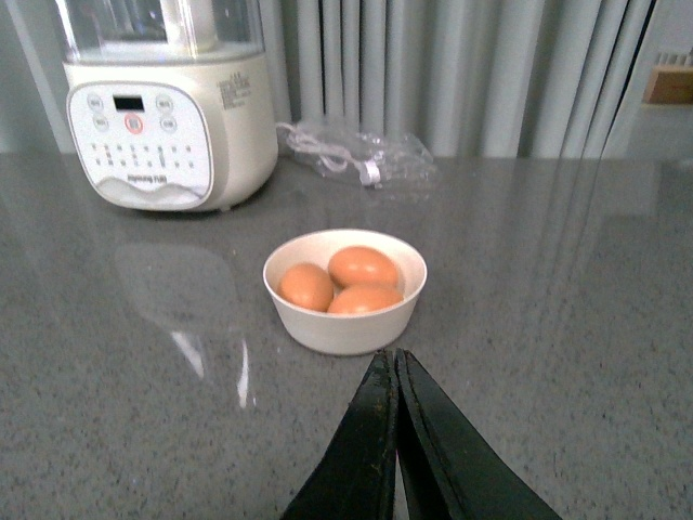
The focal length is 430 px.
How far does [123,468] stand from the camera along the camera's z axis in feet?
0.749

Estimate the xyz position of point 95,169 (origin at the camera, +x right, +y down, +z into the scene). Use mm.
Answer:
(-271, -103, 460)

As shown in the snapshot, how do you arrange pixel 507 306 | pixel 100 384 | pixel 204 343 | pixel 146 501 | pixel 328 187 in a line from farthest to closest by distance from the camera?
pixel 328 187
pixel 507 306
pixel 204 343
pixel 100 384
pixel 146 501

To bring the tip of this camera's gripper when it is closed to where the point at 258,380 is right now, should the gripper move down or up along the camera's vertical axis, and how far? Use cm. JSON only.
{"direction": "down", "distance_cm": 5.3}

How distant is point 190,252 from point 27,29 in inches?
19.89

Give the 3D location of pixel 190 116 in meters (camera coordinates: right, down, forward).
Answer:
(-0.154, -0.146, 0.420)

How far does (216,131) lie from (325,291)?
234 mm

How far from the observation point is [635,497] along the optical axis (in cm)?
21.4

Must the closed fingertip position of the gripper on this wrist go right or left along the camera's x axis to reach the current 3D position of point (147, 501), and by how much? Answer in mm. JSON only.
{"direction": "left", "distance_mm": 108}

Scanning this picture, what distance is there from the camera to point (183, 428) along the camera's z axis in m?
0.250

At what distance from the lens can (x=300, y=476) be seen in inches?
8.84

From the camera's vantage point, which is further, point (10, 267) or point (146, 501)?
point (10, 267)

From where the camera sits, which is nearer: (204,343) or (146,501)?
(146,501)

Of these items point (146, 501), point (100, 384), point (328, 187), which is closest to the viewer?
point (146, 501)

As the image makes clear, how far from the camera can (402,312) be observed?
28.8 centimetres

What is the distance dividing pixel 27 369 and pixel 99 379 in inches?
2.16

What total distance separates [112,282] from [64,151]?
0.518 metres

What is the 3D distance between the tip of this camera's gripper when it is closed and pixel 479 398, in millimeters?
194

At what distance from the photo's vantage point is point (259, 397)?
0.889 ft

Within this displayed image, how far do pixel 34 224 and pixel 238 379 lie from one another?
1.245 feet

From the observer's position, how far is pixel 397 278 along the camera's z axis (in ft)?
1.115

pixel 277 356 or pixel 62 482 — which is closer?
pixel 62 482

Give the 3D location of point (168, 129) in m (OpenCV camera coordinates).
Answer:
(-0.179, -0.136, 0.427)

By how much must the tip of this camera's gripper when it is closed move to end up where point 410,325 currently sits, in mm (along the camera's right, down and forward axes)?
(41, 24, 232)

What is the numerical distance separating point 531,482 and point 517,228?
0.318 meters

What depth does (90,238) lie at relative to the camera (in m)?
0.463

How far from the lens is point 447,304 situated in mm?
355
